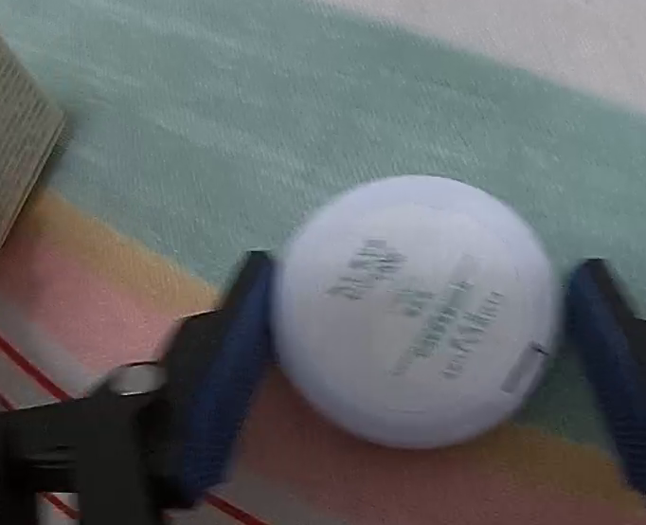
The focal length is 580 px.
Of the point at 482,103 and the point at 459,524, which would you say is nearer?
the point at 459,524

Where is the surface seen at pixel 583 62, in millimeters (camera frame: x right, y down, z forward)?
(70, -52, 139)

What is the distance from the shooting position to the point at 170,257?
138 mm

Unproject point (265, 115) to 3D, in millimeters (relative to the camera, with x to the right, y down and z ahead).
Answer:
(-15, -37, 147)

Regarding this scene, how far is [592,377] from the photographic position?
9.6 cm

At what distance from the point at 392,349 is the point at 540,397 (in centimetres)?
3.5

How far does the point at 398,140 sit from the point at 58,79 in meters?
0.11

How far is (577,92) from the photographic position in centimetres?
13.7

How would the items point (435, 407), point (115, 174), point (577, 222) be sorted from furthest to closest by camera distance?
point (115, 174)
point (577, 222)
point (435, 407)

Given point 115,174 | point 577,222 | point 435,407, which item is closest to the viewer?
point 435,407

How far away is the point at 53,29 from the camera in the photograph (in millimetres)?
168

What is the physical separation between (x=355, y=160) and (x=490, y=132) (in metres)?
0.03

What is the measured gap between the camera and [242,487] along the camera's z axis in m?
0.12

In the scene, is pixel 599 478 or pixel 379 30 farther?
pixel 379 30

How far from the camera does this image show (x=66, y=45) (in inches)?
6.48

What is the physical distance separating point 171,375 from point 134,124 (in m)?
0.09

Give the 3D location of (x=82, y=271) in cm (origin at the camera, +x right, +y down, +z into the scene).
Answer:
(-6.1, 0.5, 14.0)

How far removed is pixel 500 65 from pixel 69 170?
0.12 meters

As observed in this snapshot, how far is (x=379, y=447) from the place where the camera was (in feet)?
0.39

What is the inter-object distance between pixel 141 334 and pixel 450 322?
0.232ft

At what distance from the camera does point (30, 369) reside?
134 mm

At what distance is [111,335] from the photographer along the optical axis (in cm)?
13.3

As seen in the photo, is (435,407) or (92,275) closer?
(435,407)
